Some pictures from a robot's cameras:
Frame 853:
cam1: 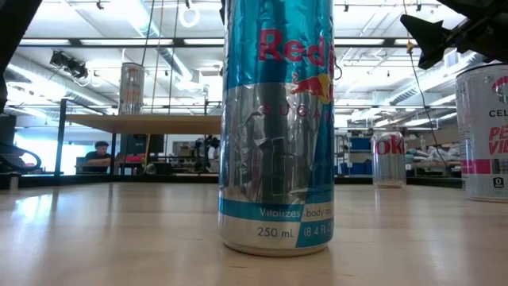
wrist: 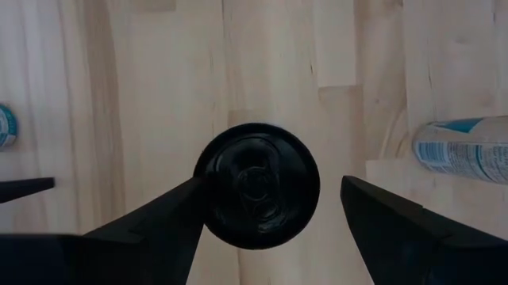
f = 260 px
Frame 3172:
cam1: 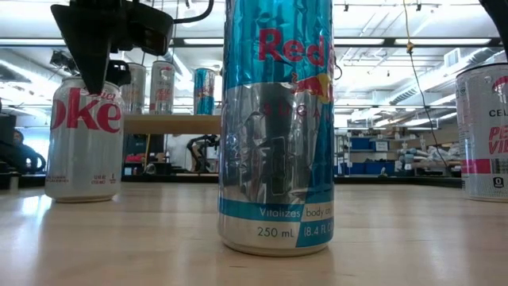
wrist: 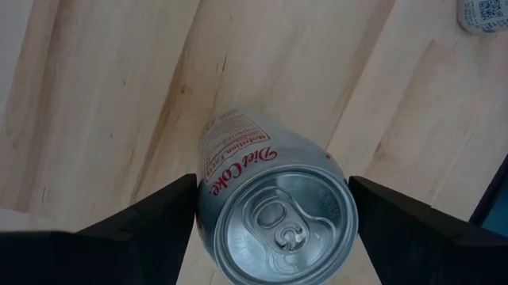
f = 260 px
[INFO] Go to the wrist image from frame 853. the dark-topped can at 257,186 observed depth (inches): 4
